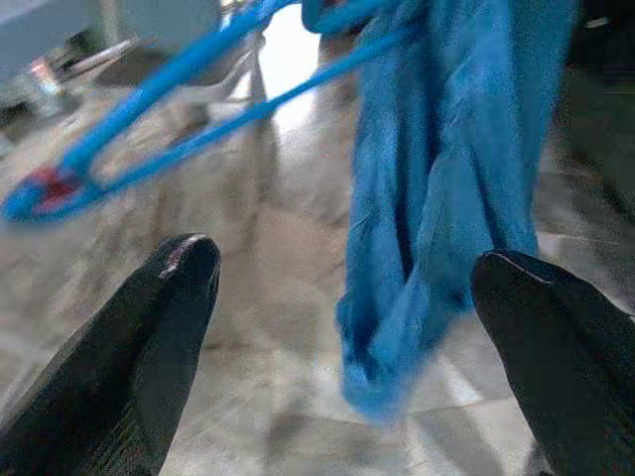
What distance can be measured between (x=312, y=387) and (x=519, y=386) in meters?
0.818

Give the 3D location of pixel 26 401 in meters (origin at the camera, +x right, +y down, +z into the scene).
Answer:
(-0.041, 0.023, 0.055)

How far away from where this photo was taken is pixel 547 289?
2.91 inches

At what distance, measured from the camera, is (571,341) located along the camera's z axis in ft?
0.219

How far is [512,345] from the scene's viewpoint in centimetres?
8.4

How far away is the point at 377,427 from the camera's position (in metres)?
0.799

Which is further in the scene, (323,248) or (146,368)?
(323,248)

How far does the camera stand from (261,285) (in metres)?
0.997

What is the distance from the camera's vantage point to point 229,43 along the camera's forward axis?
5.41 inches

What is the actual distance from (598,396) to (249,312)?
92.2 centimetres

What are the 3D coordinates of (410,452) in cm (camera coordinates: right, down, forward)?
(17.3, 41.6, 77.0)

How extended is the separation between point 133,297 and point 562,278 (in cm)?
8.0

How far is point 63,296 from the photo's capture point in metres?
0.961

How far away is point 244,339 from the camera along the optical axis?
90.4 centimetres

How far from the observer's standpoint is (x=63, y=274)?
1.003m

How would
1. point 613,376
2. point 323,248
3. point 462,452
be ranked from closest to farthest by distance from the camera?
1. point 613,376
2. point 462,452
3. point 323,248

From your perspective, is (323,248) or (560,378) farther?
(323,248)

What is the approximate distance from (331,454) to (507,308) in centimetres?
79.4

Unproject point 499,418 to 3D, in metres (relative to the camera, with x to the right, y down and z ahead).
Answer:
(0.361, 0.365, 0.802)

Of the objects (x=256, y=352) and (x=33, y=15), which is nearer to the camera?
(x=33, y=15)

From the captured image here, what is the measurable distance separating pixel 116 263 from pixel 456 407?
34.68 inches

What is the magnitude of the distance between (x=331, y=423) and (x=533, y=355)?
80.8 cm

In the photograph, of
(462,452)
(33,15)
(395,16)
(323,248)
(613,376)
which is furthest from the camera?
(323,248)
